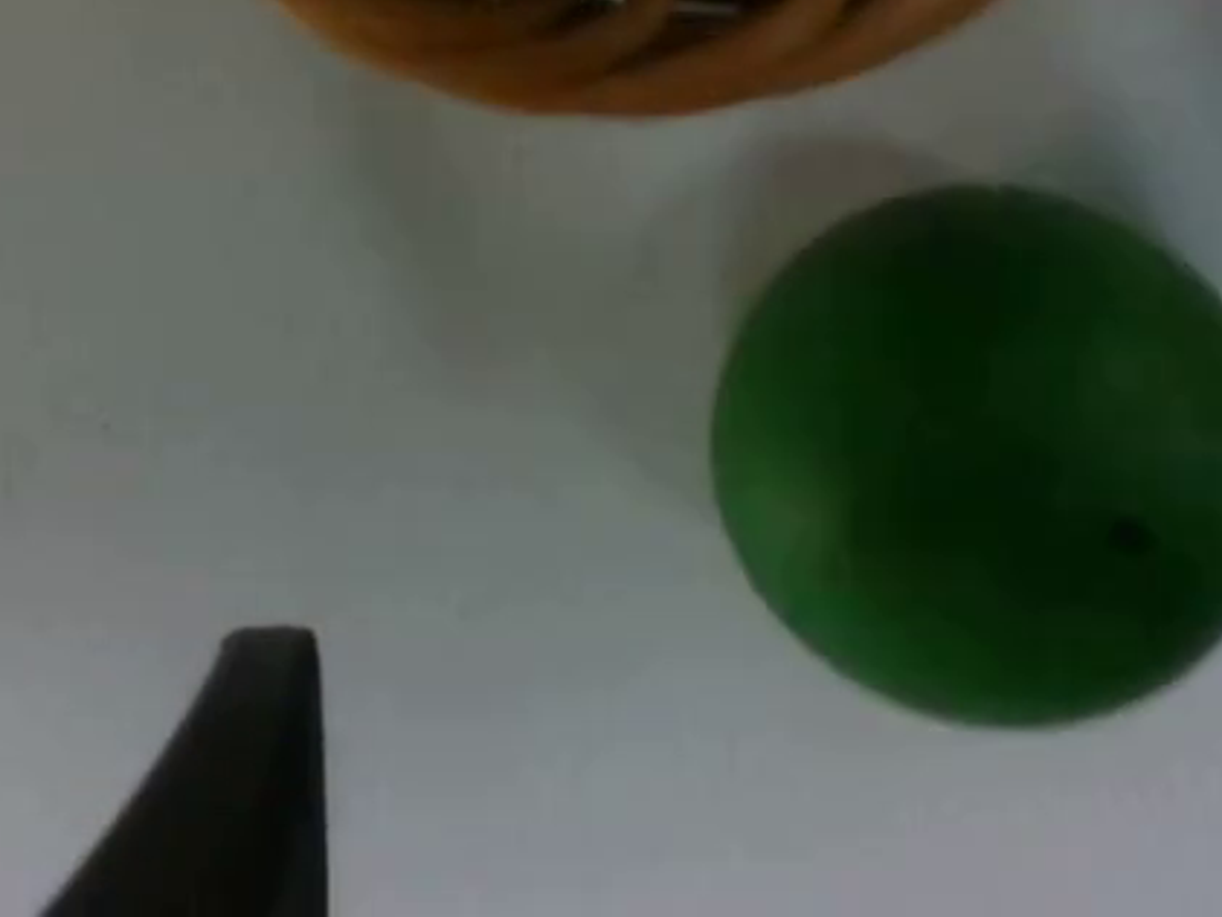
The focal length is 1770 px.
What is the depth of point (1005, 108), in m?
0.163
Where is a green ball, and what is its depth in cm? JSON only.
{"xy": [997, 451], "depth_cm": 13.4}
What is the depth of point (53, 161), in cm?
16.2
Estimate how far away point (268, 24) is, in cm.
16.1
